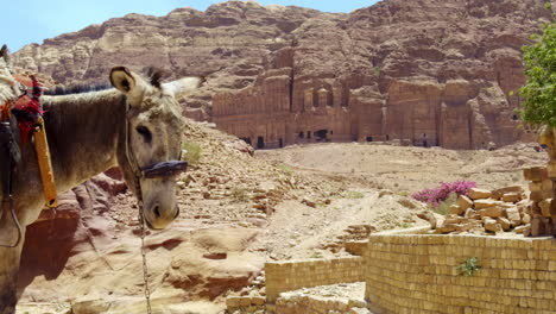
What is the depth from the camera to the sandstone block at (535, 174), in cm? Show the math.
Edge pixels: (523, 175), (547, 173)
True size across the view ≈ 36.7 cm
Size in the image = √((547 - 523)² + (175 - 173)²) = 24 px
Focal length ≈ 600 px
Distance from the camera = focal length · true size / size in the image = 600 · 36.7 / 24 = 917.5 cm
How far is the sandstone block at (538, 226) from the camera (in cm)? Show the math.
Edge pixels: (537, 217), (537, 236)
True size across the view ≈ 27.7 cm
Size in the image = 236 - 217 = 19 px
Distance from the camera = focal length · true size / size in the image = 600 · 27.7 / 19 = 874.7 cm
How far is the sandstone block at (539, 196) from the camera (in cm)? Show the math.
Edge pixels: (529, 197), (552, 195)
True size across the view ≈ 33.1 cm
Size in the image = √((552 - 529)² + (197 - 195)²) = 23 px
Distance from the camera = focal length · true size / size in the image = 600 · 33.1 / 23 = 863.5 cm
